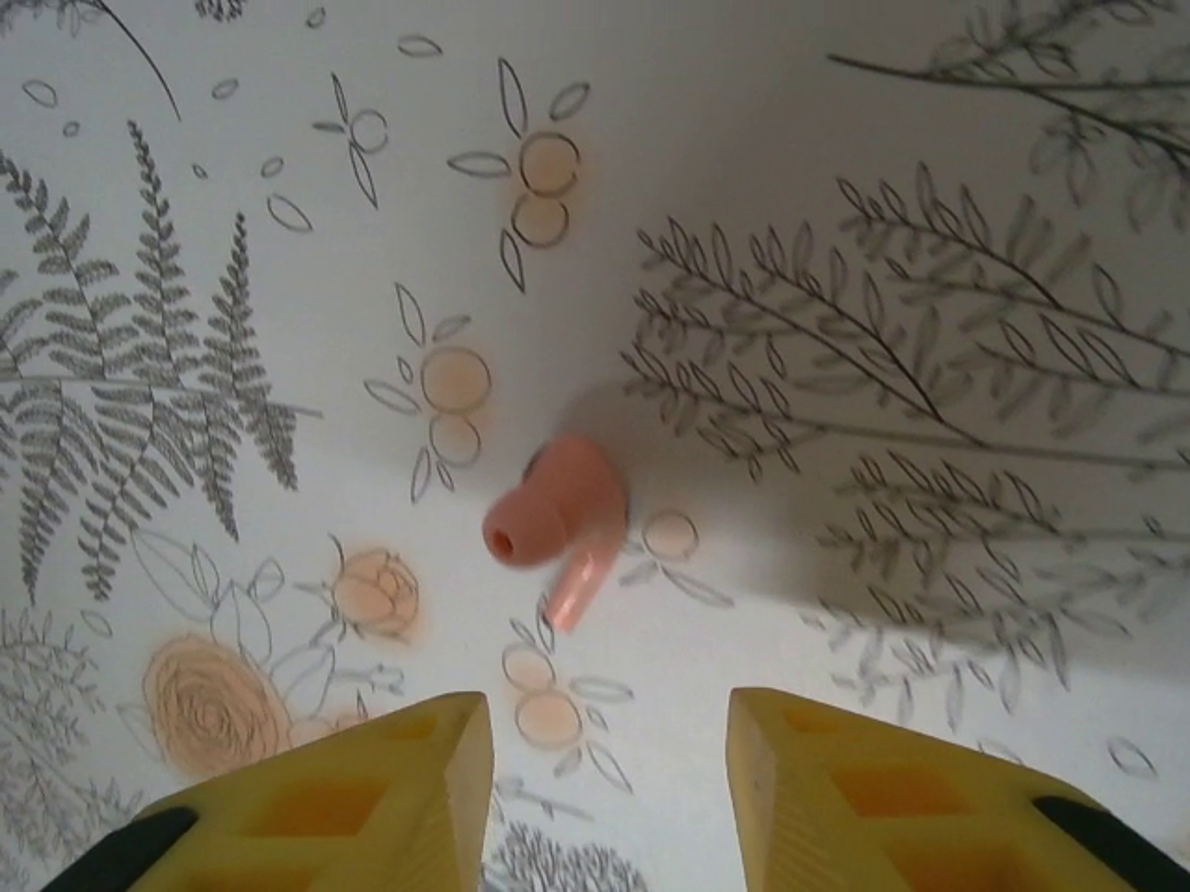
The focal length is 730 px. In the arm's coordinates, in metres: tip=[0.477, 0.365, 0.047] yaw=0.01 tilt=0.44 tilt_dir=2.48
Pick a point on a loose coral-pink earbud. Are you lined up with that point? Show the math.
Loose coral-pink earbud: at (549, 532)
Going straight down, the gripper lands at: (662, 639)
Gap right in the picture ≈ -0.012 m
Gap up in the picture ≈ 0.022 m
Picture right, in the arm's axes = (cos(yaw), sin(yaw)) = (cos(0.01), sin(0.01)) = (1.000, 0.010)
Picture up, in the arm's axes = (-sin(yaw), cos(yaw)) = (-0.010, 1.000)
Move = gap right · picture right + gap up · picture up = -0.012 · (1.000, 0.010) + 0.022 · (-0.010, 1.000) = (-0.012, 0.022) m
Target = tip + move = (0.477, 0.365) + (-0.012, 0.022) = (0.465, 0.387) m
Length of the move = √((-0.012)² + 0.022²) = 0.025 m
Lined up (within 0.02 m)? 0.025 ≥ 0.02, so no
